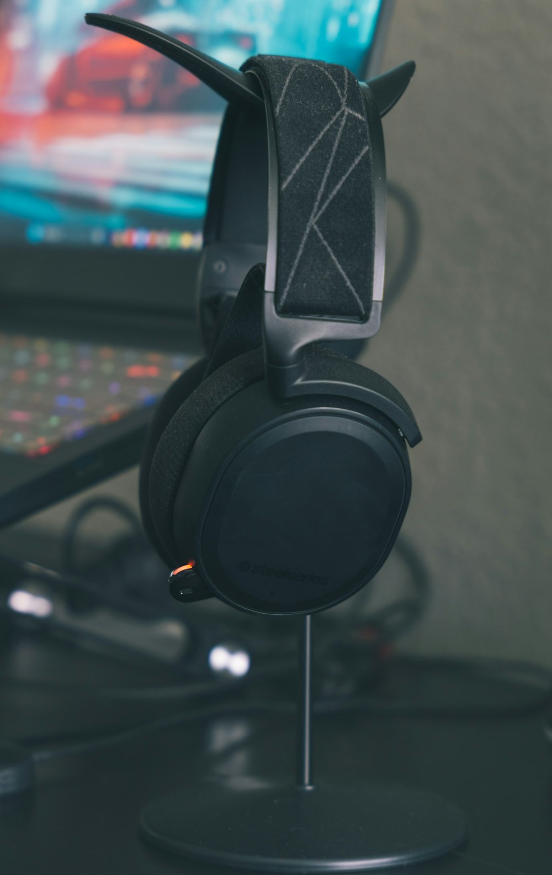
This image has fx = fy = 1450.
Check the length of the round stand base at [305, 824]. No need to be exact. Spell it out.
Thirteen centimetres
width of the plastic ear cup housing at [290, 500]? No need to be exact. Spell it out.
Eight centimetres
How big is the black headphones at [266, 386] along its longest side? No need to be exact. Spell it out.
Nineteen centimetres
